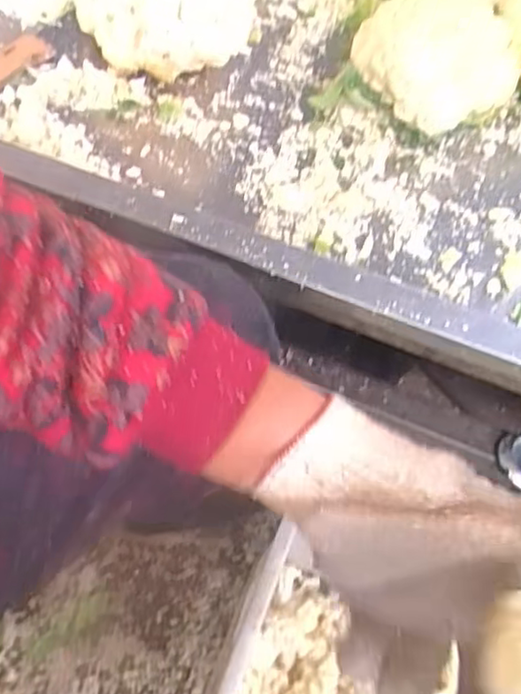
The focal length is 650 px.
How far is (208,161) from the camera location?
2.059 feet

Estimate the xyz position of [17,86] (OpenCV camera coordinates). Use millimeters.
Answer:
(-248, -267, 624)

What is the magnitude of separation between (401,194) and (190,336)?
388 millimetres

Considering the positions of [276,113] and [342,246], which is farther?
[276,113]

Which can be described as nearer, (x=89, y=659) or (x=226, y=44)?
(x=226, y=44)

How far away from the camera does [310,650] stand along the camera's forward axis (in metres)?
0.736

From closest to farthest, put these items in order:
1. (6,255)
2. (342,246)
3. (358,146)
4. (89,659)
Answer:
(6,255) < (342,246) < (358,146) < (89,659)

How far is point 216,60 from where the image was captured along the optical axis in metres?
0.610

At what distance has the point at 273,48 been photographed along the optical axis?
0.722m

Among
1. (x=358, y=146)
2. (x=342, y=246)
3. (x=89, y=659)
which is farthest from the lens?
(x=89, y=659)

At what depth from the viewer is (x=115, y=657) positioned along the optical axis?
0.762 metres

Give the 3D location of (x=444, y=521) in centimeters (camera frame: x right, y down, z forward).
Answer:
(7.9, 7.5, 29.8)

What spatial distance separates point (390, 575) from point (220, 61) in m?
0.494

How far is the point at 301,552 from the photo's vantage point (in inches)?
30.60

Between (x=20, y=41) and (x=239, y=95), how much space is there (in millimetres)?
236

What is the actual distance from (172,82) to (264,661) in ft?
2.046

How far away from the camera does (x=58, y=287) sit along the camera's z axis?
297 millimetres

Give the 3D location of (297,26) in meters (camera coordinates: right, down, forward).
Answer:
(0.045, -0.383, 0.749)

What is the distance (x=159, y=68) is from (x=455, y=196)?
32.3cm

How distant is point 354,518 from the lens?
31.6cm

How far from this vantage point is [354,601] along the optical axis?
1.144 ft

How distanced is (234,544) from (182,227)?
479mm

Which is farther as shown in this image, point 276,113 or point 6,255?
point 276,113
